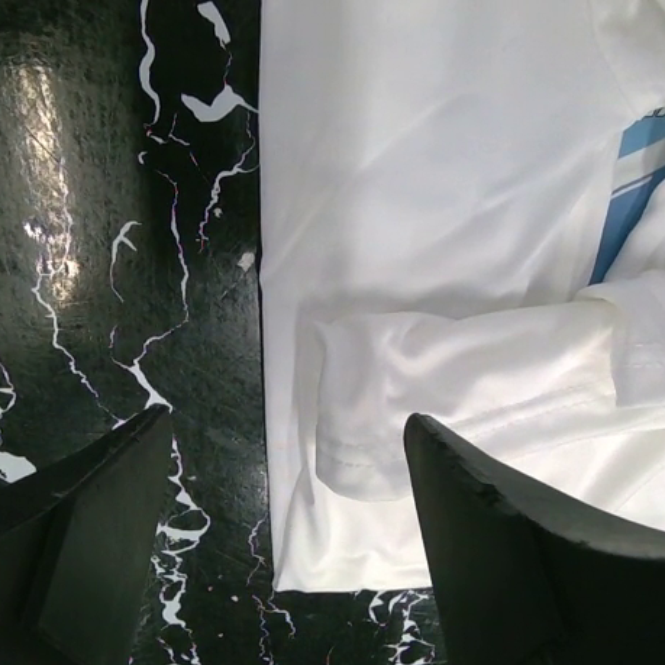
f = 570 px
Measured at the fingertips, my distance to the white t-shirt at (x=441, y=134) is 9.7 cm.
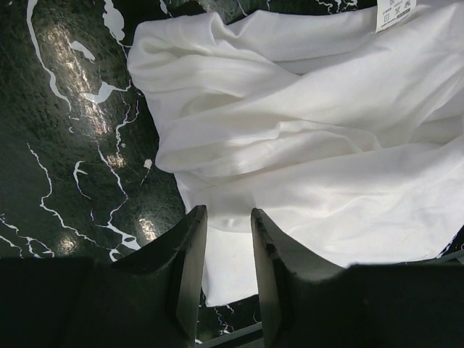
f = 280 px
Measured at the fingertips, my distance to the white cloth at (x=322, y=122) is 7.8 cm.
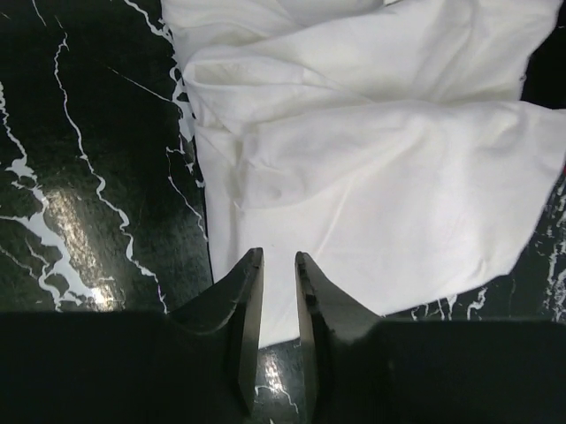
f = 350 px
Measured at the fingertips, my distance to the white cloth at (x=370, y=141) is 8.5 cm.
